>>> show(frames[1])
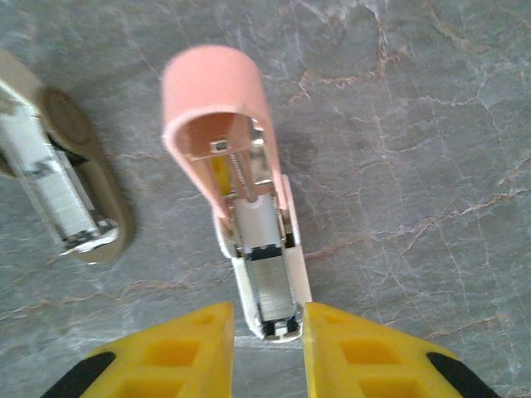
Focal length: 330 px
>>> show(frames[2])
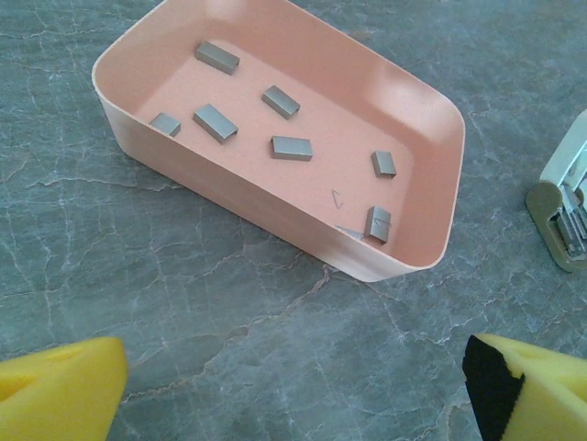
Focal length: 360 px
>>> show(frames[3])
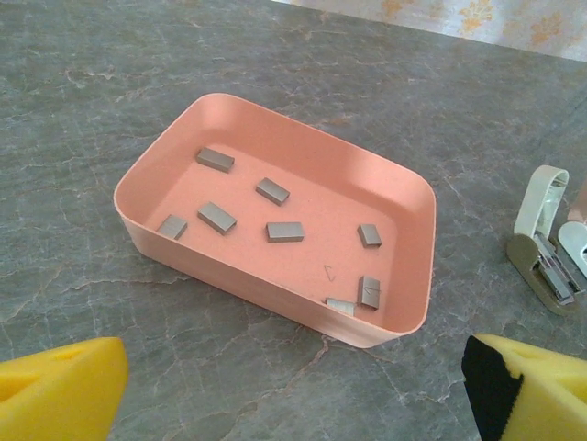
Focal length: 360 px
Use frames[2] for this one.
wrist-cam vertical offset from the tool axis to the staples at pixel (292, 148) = Up: 17 millimetres.
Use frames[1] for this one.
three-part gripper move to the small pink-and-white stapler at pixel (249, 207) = Left: 7 millimetres / up: 21 millimetres / forward: 29 millimetres.
